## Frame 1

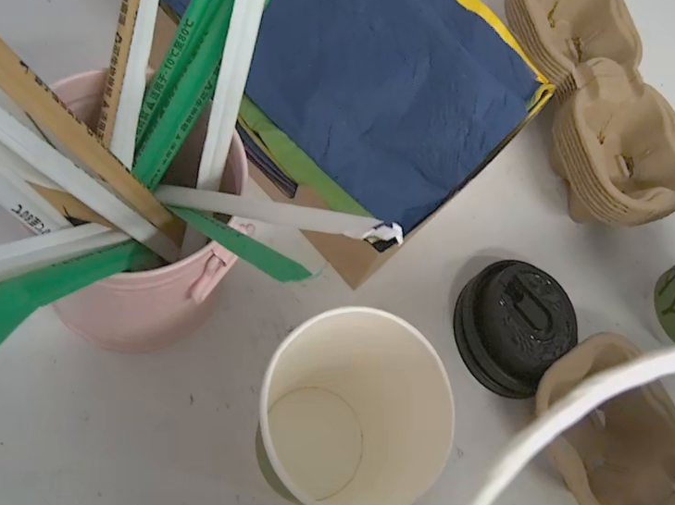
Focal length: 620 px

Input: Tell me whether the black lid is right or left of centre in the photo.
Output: right
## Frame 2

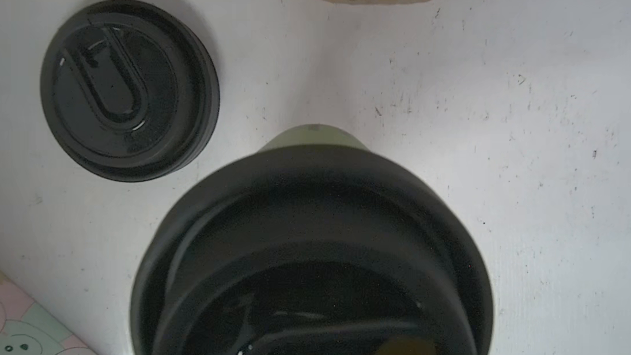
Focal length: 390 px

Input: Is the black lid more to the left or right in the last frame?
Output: left
